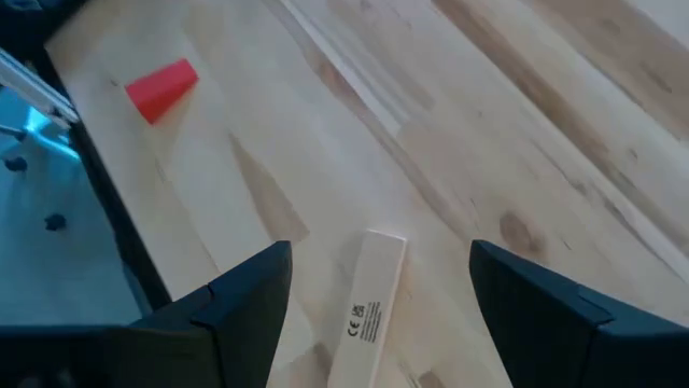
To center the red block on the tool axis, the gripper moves 185 mm left and 34 mm up.
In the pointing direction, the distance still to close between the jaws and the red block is 227 mm.
